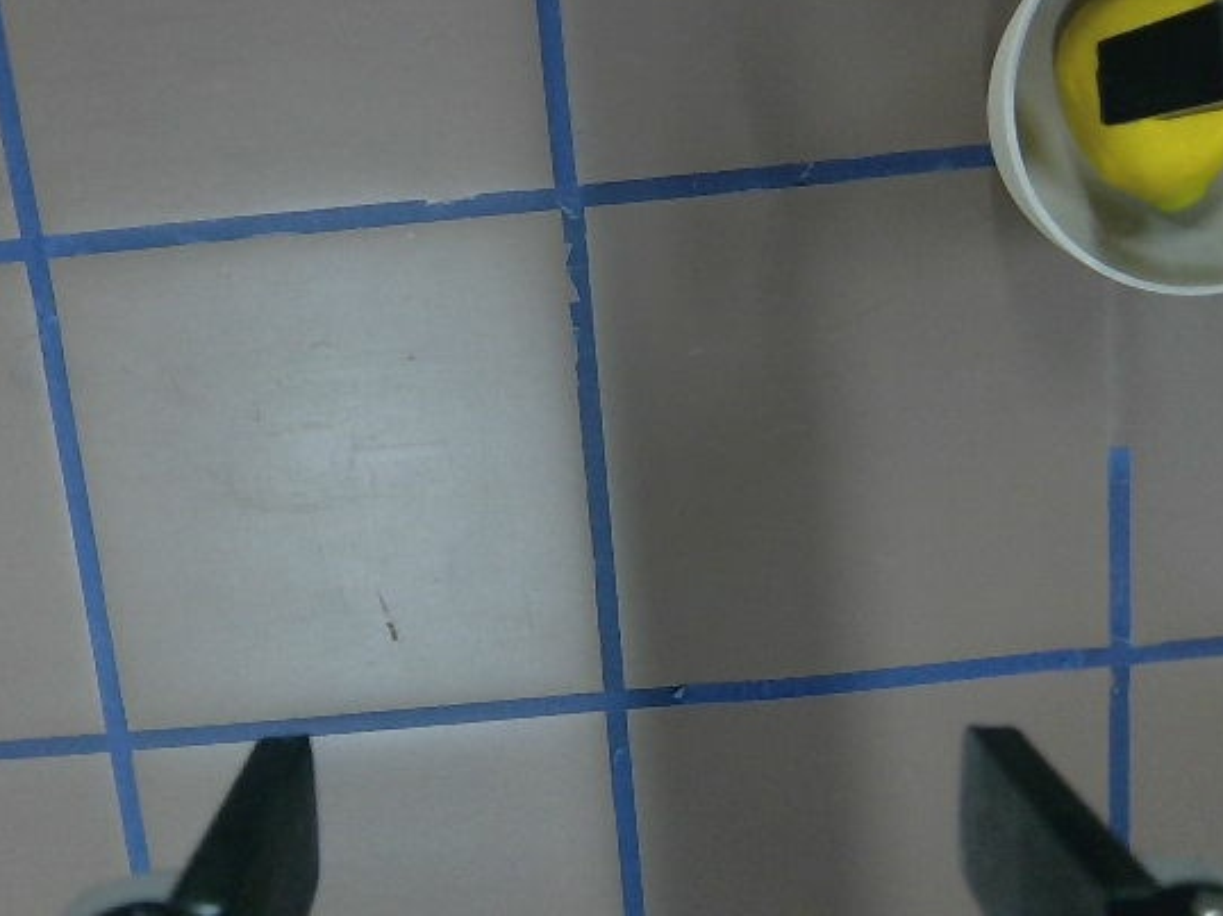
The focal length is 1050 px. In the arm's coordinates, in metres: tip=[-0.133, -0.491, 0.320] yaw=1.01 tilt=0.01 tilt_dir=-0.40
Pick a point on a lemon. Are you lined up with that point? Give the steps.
Lemon: pixel (1162, 160)
Where the gripper would land: (580, 412)
Offset right in the image ≈ 0.229 m
Offset up in the image ≈ 0.106 m
Image right, in the arm's axes = (cos(yaw), sin(yaw)) = (cos(1.01), sin(1.01)) = (0.532, 0.847)
Image up, in the arm's axes = (-sin(yaw), cos(yaw)) = (-0.847, 0.532)
Move = offset right · image right + offset up · image up = 0.229 · (0.532, 0.847) + 0.106 · (-0.847, 0.532) = (0.032, 0.250) m
Target = tip + move = (-0.133, -0.491) + (0.032, 0.250) = (-0.101, -0.241) m
Distance to move = √(0.032² + 0.250²) = 0.252 m
Lined up (within 0.02 m)? 0.252 ≥ 0.02, so no
